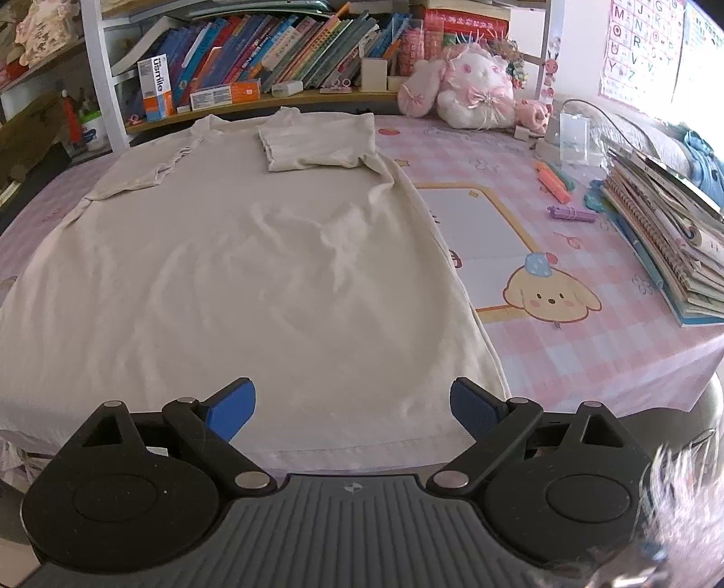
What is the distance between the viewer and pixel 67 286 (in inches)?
10.39

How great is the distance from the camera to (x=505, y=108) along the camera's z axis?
0.51 meters

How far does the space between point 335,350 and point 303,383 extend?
0.03 m

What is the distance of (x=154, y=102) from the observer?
51.4 centimetres

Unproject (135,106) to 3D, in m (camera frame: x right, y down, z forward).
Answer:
(-0.486, -0.444, 0.558)

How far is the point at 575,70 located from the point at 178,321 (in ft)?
4.08

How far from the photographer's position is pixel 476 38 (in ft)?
1.70

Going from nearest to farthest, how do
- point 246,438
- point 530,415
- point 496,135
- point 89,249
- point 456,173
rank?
1. point 530,415
2. point 246,438
3. point 89,249
4. point 456,173
5. point 496,135

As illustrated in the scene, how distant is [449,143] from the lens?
484 millimetres

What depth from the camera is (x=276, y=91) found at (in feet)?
1.88

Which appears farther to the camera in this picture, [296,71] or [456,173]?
[296,71]

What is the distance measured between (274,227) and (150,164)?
334 millimetres

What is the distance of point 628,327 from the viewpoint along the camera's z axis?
22.7 centimetres

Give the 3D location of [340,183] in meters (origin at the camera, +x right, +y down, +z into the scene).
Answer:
(-0.010, -0.134, 0.367)

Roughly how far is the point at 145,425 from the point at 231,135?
56.0cm

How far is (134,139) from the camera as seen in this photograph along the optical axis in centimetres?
59.1

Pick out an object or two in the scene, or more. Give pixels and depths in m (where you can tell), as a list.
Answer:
- pink tablecloth (566, 344): 0.219 m
- books (670, 253)

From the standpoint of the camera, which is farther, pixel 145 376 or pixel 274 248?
pixel 274 248
